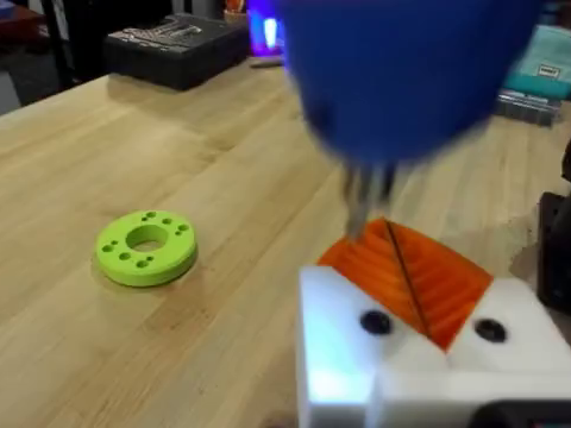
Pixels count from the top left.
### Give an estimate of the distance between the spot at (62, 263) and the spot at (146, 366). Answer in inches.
They're about 5.7 inches apart.

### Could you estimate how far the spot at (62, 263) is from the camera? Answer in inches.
The spot at (62, 263) sits about 15.4 inches away.

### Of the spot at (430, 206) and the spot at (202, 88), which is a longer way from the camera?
Farther: the spot at (202, 88)

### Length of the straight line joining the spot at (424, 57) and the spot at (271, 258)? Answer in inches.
I'd say 14.3 inches.

